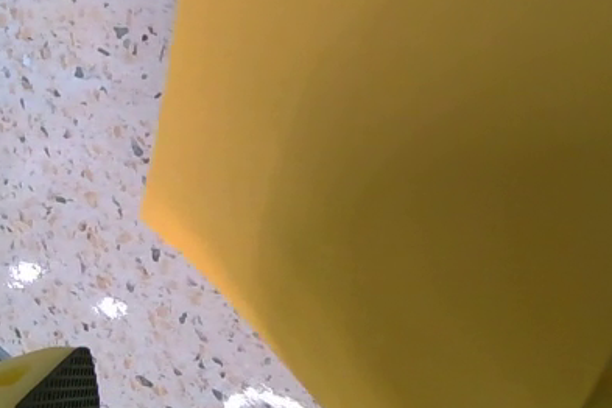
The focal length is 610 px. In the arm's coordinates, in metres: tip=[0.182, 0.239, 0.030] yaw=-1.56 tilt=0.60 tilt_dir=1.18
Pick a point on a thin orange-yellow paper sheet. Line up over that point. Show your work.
Thin orange-yellow paper sheet: at (478, 24)
Where the gripper would land: (359, 315)
Error right in the picture ≈ 0.020 m
Error up in the picture ≈ 0.053 m
Picture right, in the arm's axes = (cos(yaw), sin(yaw)) = (cos(-1.56), sin(-1.56)) = (0.011, -1.000)
Picture up, in the arm's axes = (-sin(yaw), cos(yaw)) = (1.000, 0.011)
Move = error right × picture right + error up × picture up = 0.020 × (0.011, -1.000) + 0.053 × (1.000, 0.011) = (0.053, -0.019) m
Goal = tip + move = (0.182, 0.239) + (0.053, -0.019) = (0.235, 0.220) m
Distance to move = √(0.053² + (-0.019)²) = 0.056 m
Lined up already (within 0.02 m)? 0.056 ≥ 0.02, so no
